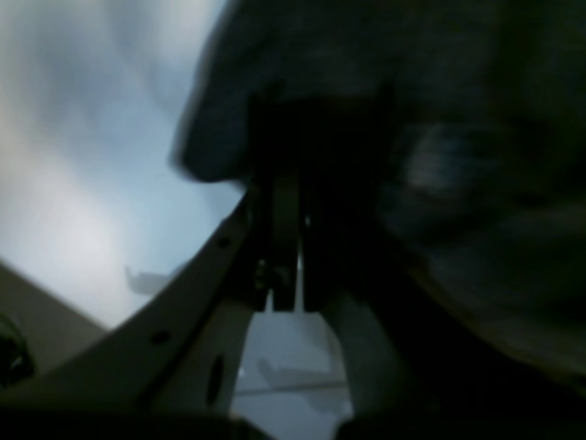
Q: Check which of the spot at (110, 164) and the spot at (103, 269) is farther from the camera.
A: the spot at (103, 269)
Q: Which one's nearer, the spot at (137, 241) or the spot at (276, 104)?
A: the spot at (276, 104)
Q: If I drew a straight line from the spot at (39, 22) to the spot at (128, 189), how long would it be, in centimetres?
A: roughly 7.3cm
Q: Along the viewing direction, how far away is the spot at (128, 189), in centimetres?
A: roughly 14.5cm
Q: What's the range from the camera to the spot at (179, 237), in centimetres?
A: roughly 14.5cm
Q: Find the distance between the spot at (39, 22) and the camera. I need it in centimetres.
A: roughly 13.2cm
